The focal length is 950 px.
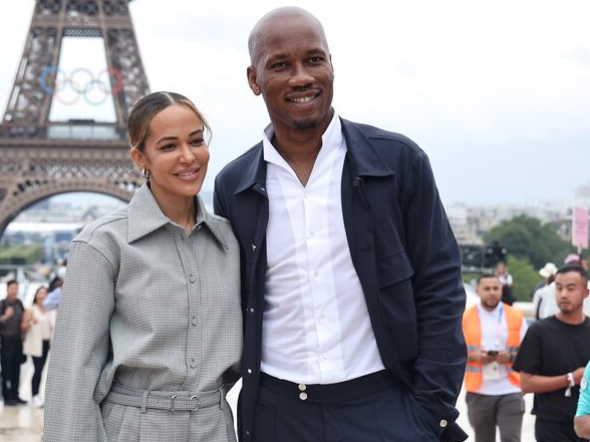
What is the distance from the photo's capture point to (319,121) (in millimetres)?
2888

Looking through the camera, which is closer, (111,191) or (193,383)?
(193,383)

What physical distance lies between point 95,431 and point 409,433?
3.00ft

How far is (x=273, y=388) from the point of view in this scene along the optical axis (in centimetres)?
290

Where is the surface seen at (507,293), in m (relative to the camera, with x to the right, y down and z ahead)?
(2.47, 0.84, 11.08)

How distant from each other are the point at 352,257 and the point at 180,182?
58cm

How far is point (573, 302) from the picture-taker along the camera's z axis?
580cm

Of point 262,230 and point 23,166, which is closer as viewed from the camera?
point 262,230

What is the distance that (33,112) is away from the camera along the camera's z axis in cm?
3971

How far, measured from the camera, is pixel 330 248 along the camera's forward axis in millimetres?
2845

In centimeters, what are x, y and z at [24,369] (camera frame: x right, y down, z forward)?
(-369, 203, 1293)

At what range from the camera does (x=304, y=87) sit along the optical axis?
2832mm

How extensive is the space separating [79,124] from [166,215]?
38320 millimetres

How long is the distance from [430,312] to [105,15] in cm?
3941

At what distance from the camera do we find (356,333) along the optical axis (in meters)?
2.88

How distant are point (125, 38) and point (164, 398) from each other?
38.6 meters

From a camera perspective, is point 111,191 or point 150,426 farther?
point 111,191

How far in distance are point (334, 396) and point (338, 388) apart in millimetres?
27

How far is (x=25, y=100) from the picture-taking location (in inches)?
1566

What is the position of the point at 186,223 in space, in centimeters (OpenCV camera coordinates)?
(-35, 1, 301)

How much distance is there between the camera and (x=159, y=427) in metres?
2.73
